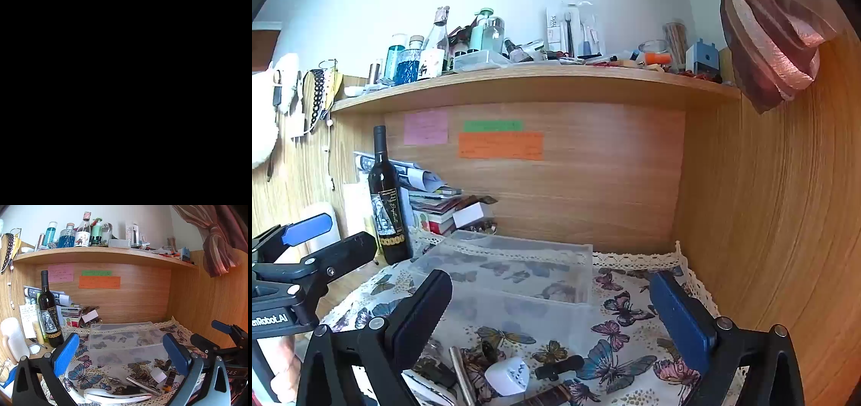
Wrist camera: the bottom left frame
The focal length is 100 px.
* **range to the crowded wooden shelf @ (104,253):** 0.265 m
* **camera-nearest of the dark wine bottle @ (50,313) and the point at (177,338):** The dark wine bottle @ (50,313)
* **the point at (118,360) vs the point at (60,315) closest:** The point at (118,360)
